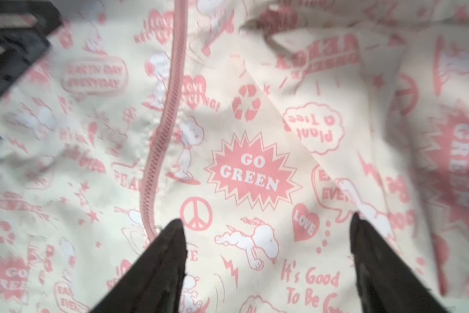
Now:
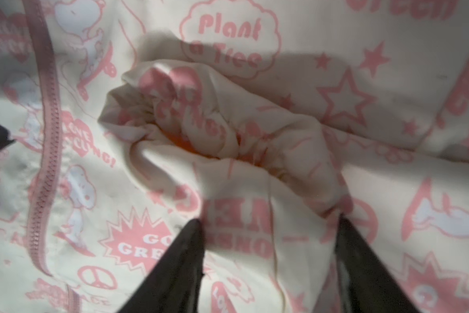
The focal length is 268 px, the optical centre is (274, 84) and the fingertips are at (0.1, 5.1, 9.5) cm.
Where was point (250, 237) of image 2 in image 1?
[345, 55]
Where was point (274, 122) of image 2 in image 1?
[342, 23]
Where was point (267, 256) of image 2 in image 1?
[356, 61]
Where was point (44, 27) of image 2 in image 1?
[186, 15]
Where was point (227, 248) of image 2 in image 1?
[331, 67]
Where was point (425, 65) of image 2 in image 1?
out of view
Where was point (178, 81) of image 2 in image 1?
[282, 12]
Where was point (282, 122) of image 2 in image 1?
[348, 21]
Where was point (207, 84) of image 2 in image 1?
[300, 11]
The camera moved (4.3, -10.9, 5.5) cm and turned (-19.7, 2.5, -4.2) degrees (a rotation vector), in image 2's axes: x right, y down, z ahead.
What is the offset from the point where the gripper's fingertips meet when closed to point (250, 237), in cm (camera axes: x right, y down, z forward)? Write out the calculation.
In image 1: (345, 55)
Lens distortion: small
Without the rotation = (345, 55) rotated by (19.7, -2.5, 4.2) degrees = (345, -39)
Shift in y = -39 - 237 = -276 px
Pixels from centre = -39 - 84 = -123 px
Depth = (focal length × move down - pixels from centre × move ahead) / shift = (268 × (-10.9) - (-123) × 5.5) / (-276) = (-2921.2 - (-676.5)) / (-276) = -2244.7 / (-276) = 8.1 cm
Right of the camera ≈ -0.7 cm
Down from the camera ≈ 4.3 cm
From the fingertips = (right, down, depth) - fingertips = (-0.7, 4.3, 8.1) - (0.1, 5.1, 9.5) = (-0.8, -0.8, -1.4) cm
Is that point where the fingertips would close? maybe
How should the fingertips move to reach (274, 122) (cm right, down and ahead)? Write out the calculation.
In image 1: (342, 23)
Lens distortion: small
Without the rotation = (342, 23) rotated by (19.7, -2.5, 4.2) degrees = (347, -79)
Shift in y = -79 - 122 = -201 px
Pixels from centre = -79 - 84 = -163 px
Depth = (focal length × move down - pixels from centre × move ahead) / shift = (268 × (-10.9) - (-163) × 5.5) / (-201) = (-2921.2 - (-896.5)) / (-201) = -2024.7 / (-201) = 10.1 cm
Right of the camera = (x - centre x) × depth / focal length = (274 - 274) × 10.1 / 268 = 0.0 cm
Down from the camera = (y - centre y) × depth / focal length = (122 - 84) × 10.1 / 268 = 1.4 cm
From the fingertips = (right, down, depth) - fingertips = (0.0, 1.4, 10.1) - (0.1, 5.1, 9.5) = (-0.1, -3.7, 0.6) cm
Is that point where the fingertips would close? no
